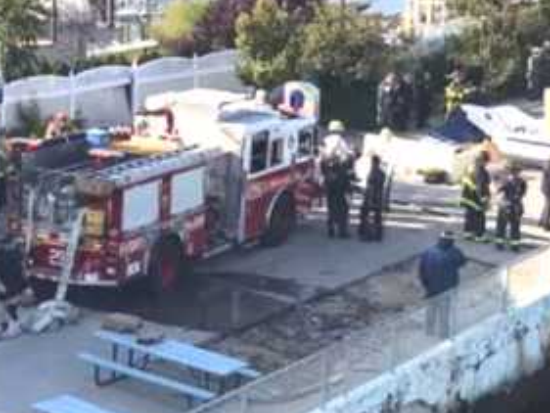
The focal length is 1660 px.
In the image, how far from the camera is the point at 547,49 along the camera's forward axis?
39.9 m

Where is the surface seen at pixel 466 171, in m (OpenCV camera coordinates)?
(3.34, -0.61, 29.18)

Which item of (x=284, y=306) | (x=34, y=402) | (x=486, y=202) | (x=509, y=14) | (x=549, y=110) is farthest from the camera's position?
(x=509, y=14)

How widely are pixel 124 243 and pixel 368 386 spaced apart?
15.3 ft

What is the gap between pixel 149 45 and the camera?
3898 cm

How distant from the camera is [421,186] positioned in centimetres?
3049

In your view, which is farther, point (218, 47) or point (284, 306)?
point (218, 47)

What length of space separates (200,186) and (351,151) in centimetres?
436

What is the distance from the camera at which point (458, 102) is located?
117 ft

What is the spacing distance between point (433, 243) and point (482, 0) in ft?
47.6

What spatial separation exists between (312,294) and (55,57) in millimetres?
18099

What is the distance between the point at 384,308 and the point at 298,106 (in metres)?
9.17

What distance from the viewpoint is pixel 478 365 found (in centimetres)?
2051

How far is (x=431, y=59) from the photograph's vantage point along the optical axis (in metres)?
38.4

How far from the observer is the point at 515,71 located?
39.3 metres

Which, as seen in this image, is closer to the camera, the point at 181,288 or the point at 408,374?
the point at 408,374

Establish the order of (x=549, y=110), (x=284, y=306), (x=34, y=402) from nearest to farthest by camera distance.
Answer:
(x=34, y=402) < (x=284, y=306) < (x=549, y=110)

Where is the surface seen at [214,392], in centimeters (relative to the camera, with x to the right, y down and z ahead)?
(-67, 206, 1837)

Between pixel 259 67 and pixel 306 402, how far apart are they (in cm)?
1797

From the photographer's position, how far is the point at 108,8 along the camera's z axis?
47.5 m

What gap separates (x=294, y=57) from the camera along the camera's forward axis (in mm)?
34340

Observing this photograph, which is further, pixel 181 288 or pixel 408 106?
pixel 408 106

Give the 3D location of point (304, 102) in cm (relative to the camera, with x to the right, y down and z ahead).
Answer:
(54, -190, 3061)
